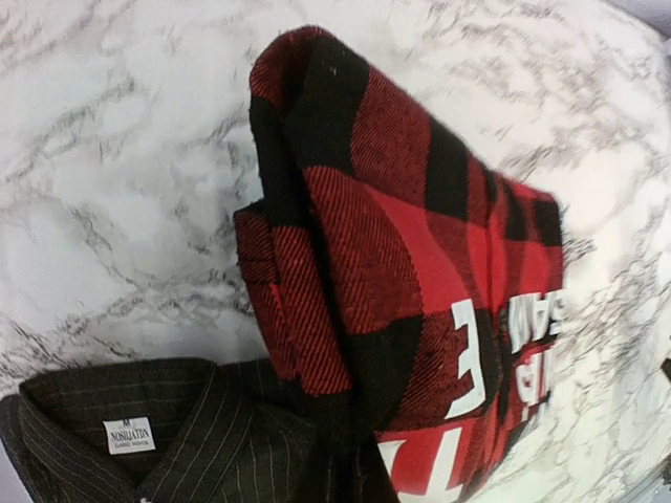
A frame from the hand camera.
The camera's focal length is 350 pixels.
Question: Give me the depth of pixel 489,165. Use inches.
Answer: approximately 10.0 inches

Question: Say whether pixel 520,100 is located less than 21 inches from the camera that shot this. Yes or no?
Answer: yes

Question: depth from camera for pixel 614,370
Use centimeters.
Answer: approximately 29.9 centimeters

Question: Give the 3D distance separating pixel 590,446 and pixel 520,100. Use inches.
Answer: approximately 15.0 inches

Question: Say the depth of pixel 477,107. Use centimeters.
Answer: approximately 25.1 centimeters

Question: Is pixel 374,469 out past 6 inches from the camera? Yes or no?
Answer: no

